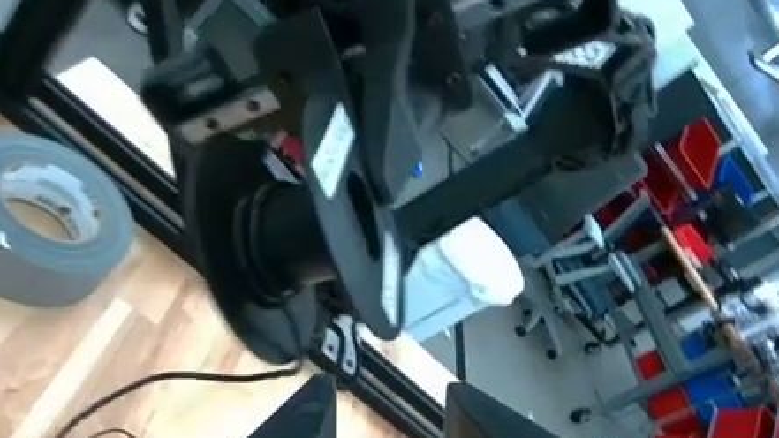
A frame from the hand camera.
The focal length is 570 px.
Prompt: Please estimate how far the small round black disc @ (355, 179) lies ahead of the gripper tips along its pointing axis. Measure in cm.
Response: 7.7 cm

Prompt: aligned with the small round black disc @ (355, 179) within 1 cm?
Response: No

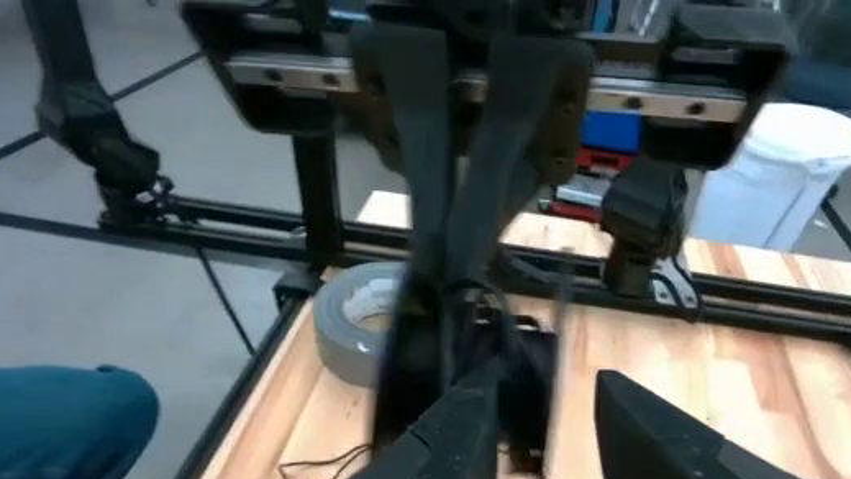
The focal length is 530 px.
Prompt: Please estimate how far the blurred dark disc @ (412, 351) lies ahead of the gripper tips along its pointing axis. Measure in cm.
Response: 2.8 cm

